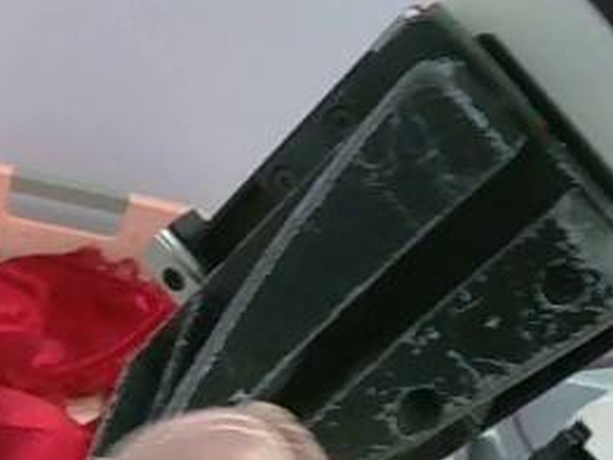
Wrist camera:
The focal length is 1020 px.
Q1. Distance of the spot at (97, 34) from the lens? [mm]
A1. Around 717 mm.

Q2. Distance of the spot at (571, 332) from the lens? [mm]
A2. Around 169 mm.

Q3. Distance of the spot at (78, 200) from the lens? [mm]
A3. Around 724 mm.

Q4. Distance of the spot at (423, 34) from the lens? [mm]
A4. Around 177 mm.

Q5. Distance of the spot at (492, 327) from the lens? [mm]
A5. Around 171 mm.

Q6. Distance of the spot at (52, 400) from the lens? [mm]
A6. Around 642 mm.

